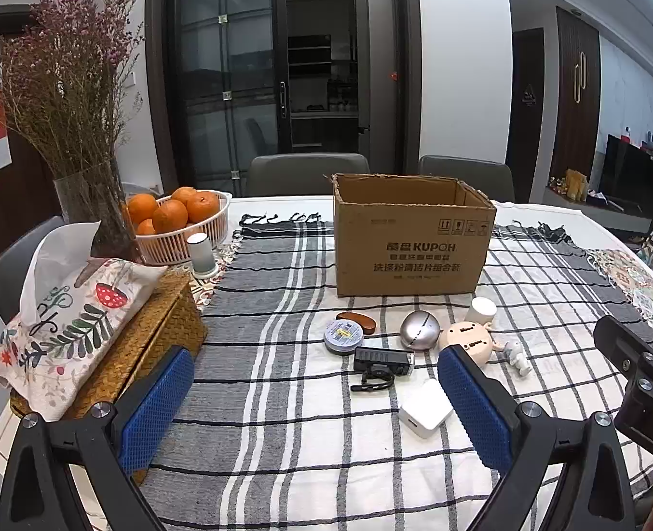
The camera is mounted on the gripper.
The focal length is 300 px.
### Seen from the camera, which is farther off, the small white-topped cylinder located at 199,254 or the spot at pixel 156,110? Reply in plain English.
My answer is the spot at pixel 156,110.

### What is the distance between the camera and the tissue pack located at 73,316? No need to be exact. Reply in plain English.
Close to 20cm.

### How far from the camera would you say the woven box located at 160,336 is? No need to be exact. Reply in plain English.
Around 27cm.

